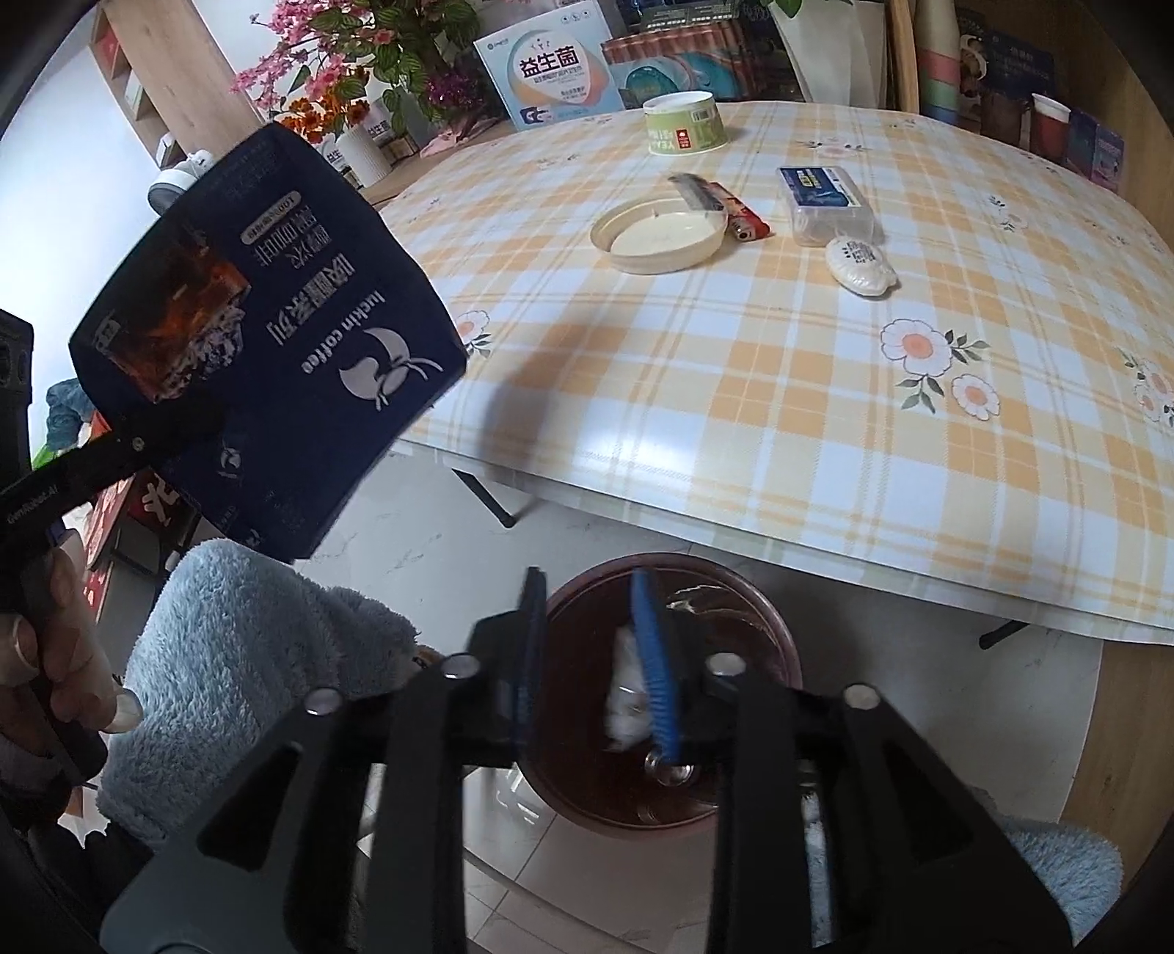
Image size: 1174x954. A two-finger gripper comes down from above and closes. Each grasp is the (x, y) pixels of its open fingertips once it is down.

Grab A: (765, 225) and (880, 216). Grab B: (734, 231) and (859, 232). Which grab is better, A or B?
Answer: A

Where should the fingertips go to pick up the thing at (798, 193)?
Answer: [[776, 232], [886, 232]]

